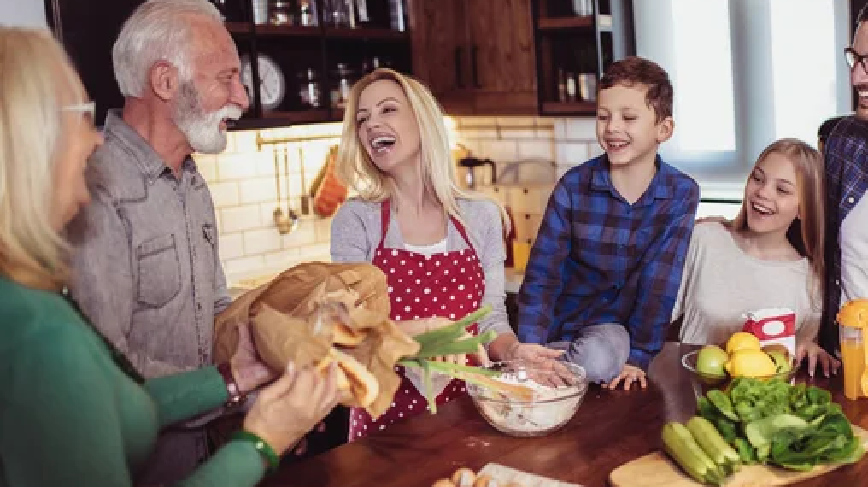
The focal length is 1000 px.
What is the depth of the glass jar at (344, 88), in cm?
469.5
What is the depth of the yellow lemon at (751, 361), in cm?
200.4
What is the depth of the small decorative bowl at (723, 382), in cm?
205.7
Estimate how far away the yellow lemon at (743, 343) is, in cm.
208.6
